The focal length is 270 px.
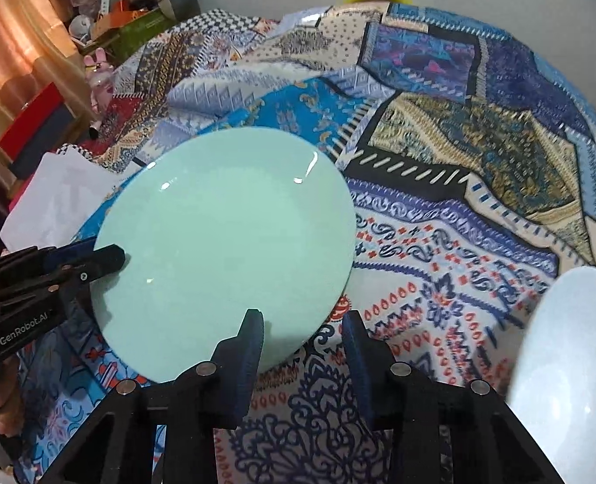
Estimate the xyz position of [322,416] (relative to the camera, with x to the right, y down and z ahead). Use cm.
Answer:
(1.2, 8.2, 10.8)

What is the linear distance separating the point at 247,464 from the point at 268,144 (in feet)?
0.65

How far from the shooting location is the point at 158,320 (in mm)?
140

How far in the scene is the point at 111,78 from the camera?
1.693 feet

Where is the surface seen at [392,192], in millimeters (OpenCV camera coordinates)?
(59, -31, 161)

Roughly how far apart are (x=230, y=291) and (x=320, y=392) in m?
0.07

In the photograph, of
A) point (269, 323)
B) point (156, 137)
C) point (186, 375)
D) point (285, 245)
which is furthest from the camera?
point (156, 137)

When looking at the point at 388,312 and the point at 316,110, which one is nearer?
the point at 388,312

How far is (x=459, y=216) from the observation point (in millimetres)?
135

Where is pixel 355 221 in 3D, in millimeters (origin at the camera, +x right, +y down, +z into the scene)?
(32, -12, 147)

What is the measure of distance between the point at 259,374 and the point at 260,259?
0.208 feet

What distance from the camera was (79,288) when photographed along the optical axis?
0.406 feet

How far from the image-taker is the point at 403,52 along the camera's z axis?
1.065 ft

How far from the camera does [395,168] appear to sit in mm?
171

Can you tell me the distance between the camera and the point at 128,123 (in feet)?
1.73

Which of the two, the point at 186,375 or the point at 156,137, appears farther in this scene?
the point at 156,137

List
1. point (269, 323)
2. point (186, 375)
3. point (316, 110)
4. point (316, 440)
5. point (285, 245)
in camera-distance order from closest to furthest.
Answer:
point (186, 375) < point (316, 440) < point (269, 323) < point (285, 245) < point (316, 110)

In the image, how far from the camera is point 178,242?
165mm

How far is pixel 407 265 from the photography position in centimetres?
13.0

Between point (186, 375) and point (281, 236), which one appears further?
point (281, 236)

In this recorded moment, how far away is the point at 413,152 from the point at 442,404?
0.17 metres

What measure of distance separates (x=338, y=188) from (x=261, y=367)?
4.24 inches

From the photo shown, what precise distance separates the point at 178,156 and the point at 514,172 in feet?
0.91
